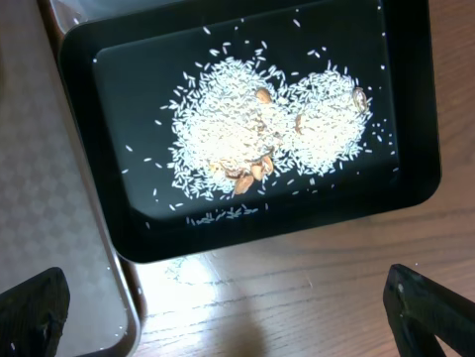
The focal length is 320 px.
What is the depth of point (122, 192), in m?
0.29
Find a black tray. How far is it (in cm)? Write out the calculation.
Location: (146, 45)
Edge pixels: (85, 149), (433, 76)
Size in pixels = sqrt((433 - 85)^2 + (149 - 76)^2) = 356 px
Real size ≈ 27.9 cm
Depth = focal length * real size / size in pixels = 320 * 27.9 / 356 = 25.1 cm
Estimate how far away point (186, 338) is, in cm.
32.2
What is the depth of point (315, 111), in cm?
28.0
